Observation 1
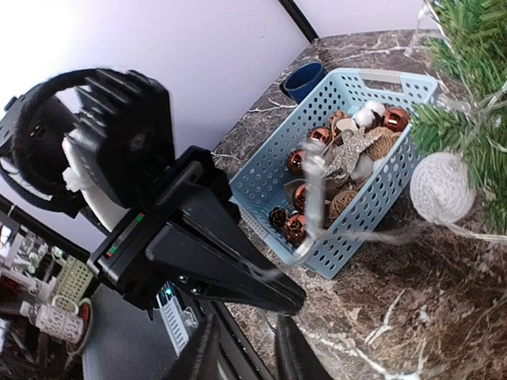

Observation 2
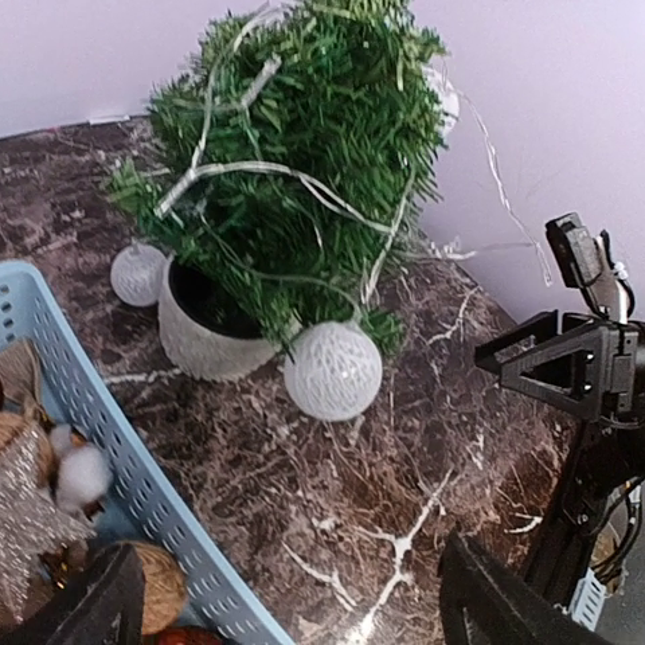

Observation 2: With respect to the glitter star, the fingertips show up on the right side of the frame.
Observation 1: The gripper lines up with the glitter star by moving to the right.
